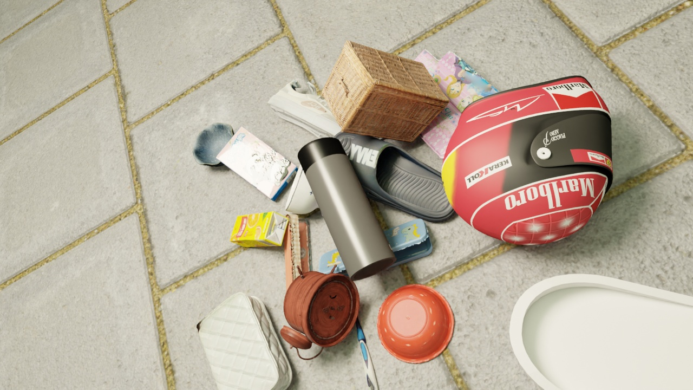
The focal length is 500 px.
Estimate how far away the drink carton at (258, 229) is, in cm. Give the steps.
Opposite edges: (232, 230), (286, 228)
True span across the view ≈ 10.4 cm
Apparent span = sqrt((286 - 232)^2 + (230 - 228)^2) = 54 px
Depth = focal length * true span / apparent span = 500 * 10.4 / 54 = 96.3 cm
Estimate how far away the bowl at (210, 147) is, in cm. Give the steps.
Opposite edges: (221, 122), (204, 165)
True span across the view ≈ 10.3 cm
Apparent span = sqrt((221 - 204)^2 + (165 - 122)^2) = 46 px
Depth = focal length * true span / apparent span = 500 * 10.3 / 46 = 112.0 cm
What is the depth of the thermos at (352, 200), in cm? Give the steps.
Opposite edges: (312, 140), (375, 274)
True span across the view ≈ 25.2 cm
Apparent span = sqrt((375 - 312)^2 + (274 - 140)^2) = 148 px
Depth = focal length * true span / apparent span = 500 * 25.2 / 148 = 85.1 cm
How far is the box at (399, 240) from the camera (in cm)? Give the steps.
Opposite edges: (319, 271), (428, 234)
True span across the view ≈ 20.5 cm
Apparent span = sqrt((428 - 319)^2 + (271 - 234)^2) = 115 px
Depth = focal length * true span / apparent span = 500 * 20.5 / 115 = 89.1 cm
